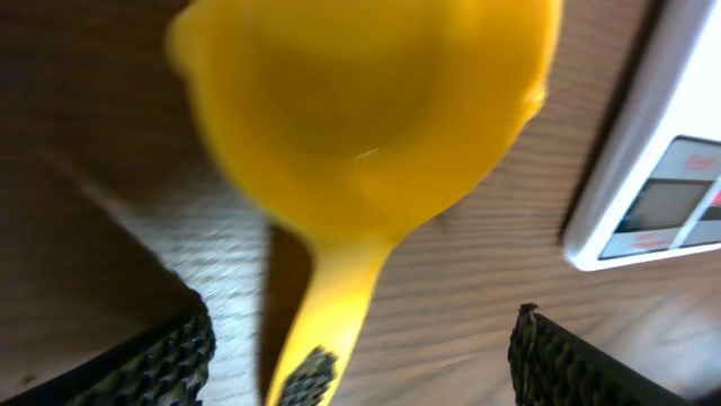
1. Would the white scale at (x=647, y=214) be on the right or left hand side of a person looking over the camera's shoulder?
right
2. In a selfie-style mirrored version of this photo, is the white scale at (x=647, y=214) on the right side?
no
